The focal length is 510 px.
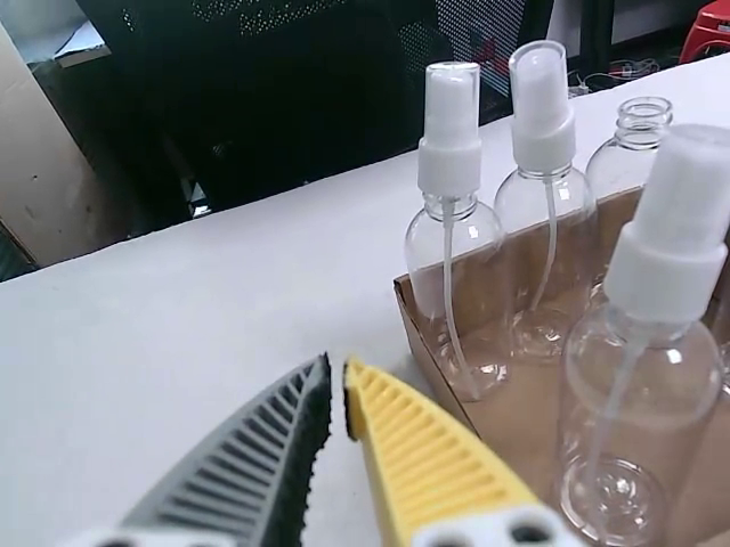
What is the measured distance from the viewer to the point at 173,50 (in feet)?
1.731

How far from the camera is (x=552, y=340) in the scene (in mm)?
258

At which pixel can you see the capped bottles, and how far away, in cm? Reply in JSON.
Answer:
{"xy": [455, 228], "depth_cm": 20.0}

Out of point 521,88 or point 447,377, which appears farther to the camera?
point 447,377

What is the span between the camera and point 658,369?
13.9cm

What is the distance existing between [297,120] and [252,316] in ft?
1.068

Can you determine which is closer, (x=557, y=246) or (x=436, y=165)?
(x=436, y=165)

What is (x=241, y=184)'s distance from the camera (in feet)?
2.121

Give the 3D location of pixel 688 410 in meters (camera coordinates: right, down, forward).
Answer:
(0.089, 0.038, 0.142)

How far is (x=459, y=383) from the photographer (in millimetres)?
254

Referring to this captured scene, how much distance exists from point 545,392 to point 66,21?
6.322 feet

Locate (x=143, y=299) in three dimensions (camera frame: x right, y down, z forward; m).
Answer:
(-0.163, 0.018, 0.379)

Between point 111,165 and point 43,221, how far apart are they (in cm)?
46.9

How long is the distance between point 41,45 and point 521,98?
171.2cm

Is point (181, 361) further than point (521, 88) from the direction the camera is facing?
Yes

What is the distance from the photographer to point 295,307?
33.5 cm

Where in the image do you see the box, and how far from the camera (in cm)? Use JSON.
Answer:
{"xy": [419, 335], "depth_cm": 23.4}

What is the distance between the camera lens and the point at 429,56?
1.863 ft

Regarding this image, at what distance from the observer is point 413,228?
21.0cm
